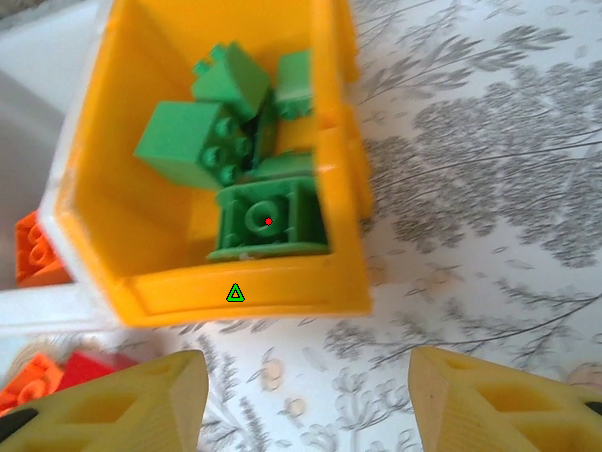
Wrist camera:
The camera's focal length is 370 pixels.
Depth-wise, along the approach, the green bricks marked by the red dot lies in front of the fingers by 80 millimetres.
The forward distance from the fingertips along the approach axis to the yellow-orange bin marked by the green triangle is 59 millimetres.
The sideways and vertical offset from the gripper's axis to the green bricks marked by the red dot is 16 millimetres to the left and 4 millimetres up.
